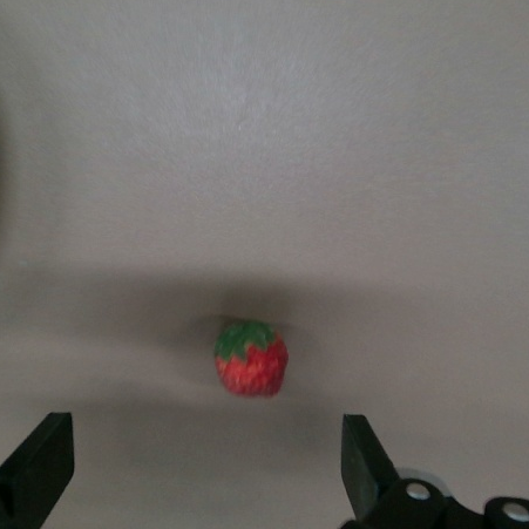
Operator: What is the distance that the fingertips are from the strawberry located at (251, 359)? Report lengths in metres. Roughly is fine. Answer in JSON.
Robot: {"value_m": 0.03}
